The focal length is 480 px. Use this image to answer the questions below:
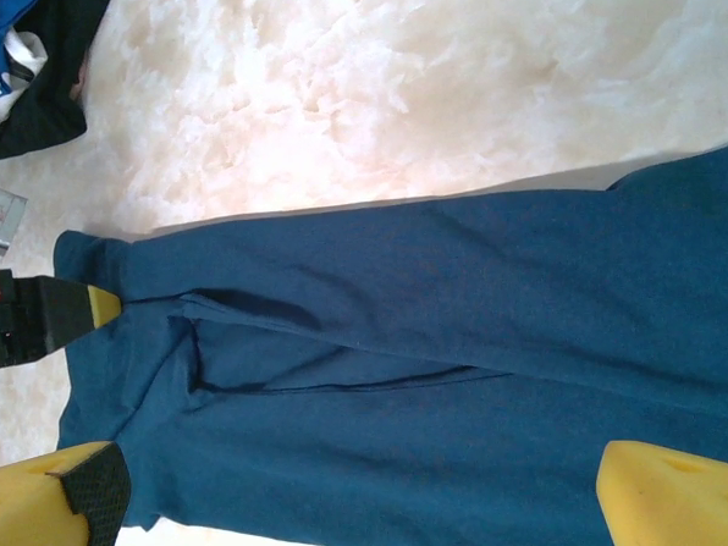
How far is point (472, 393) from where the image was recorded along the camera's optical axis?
24.8 centimetres

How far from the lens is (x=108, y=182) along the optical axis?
467 mm

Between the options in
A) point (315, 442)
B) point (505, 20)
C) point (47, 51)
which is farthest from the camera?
point (47, 51)

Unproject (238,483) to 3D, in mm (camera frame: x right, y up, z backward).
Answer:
(-88, -147, -330)

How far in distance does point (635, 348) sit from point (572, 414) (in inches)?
1.65

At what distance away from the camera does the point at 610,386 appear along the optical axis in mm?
211

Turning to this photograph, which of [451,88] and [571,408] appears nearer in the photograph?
[571,408]

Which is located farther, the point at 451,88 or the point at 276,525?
the point at 276,525

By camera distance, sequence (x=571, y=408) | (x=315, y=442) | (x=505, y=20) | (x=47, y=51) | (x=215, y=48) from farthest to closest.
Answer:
(x=47, y=51)
(x=215, y=48)
(x=315, y=442)
(x=505, y=20)
(x=571, y=408)

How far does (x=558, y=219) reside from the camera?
0.232 metres

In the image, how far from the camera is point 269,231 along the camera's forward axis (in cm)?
33.2

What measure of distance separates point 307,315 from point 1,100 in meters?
0.425

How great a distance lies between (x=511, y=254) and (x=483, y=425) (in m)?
0.088

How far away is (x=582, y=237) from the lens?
0.740 feet

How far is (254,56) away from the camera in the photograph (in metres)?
0.368

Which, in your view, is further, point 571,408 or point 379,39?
point 379,39

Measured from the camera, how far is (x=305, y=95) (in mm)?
336

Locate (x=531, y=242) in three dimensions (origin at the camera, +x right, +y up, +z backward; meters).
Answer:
(0.083, 0.015, -0.239)

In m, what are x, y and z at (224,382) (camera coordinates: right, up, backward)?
(-0.102, -0.080, -0.348)

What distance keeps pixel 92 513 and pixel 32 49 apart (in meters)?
0.545

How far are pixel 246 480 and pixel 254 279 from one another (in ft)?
0.458

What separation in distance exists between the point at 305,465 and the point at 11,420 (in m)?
0.441

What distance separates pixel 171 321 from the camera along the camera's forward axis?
1.205 ft
